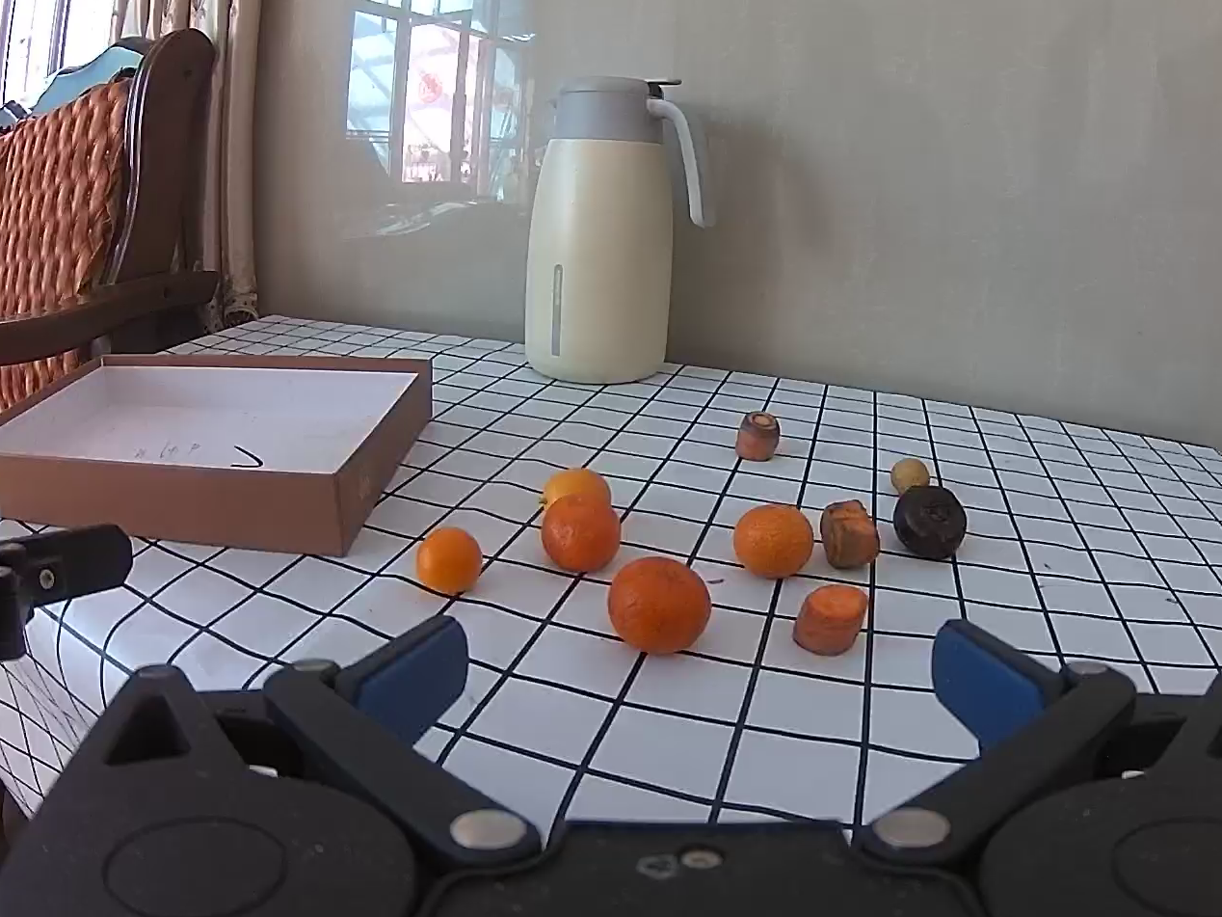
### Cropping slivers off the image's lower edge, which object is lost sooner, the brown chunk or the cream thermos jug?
The brown chunk

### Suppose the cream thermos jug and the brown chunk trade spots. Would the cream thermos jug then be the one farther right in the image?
Yes

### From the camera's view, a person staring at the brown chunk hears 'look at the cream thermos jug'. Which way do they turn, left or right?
Left

